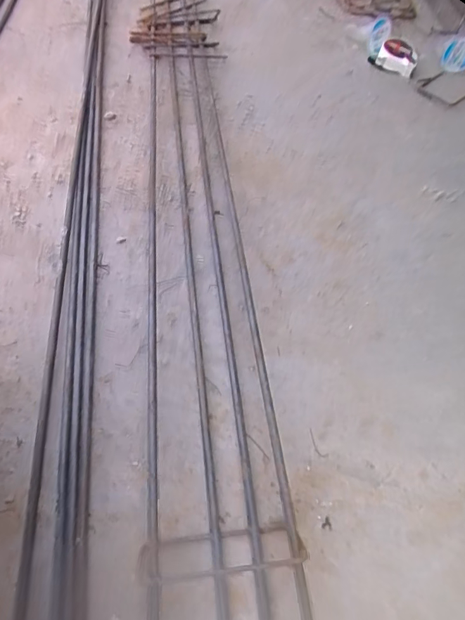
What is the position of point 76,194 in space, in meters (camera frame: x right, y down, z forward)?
(-0.231, -0.171, 0.648)

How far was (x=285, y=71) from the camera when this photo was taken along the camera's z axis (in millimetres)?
824

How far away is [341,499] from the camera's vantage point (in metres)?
0.451

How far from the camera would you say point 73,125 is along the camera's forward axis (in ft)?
2.379

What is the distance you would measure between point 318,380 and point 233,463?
0.139m

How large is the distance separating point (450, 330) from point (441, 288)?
6.5cm

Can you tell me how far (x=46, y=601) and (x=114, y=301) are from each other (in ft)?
1.042

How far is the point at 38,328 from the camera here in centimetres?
52.5

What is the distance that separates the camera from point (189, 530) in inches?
16.78

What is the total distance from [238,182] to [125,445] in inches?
16.48

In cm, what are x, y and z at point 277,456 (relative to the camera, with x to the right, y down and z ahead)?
(4.3, 13.9, 41.6)

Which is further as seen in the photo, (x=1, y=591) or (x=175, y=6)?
(x=175, y=6)

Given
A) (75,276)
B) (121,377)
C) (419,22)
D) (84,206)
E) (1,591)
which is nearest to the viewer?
(1,591)

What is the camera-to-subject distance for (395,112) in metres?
0.779

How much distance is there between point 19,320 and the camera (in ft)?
1.755

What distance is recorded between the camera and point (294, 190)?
669 millimetres

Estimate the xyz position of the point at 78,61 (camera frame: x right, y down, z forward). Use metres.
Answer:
(-0.287, -0.464, 0.818)

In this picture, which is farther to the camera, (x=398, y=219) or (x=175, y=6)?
(x=175, y=6)

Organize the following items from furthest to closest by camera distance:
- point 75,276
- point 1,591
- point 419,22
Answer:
point 419,22 > point 75,276 > point 1,591

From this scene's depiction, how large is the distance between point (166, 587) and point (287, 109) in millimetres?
732

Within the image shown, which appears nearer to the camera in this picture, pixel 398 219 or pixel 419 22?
pixel 398 219

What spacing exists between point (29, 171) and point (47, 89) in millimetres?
222

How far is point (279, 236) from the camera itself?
25.11 inches
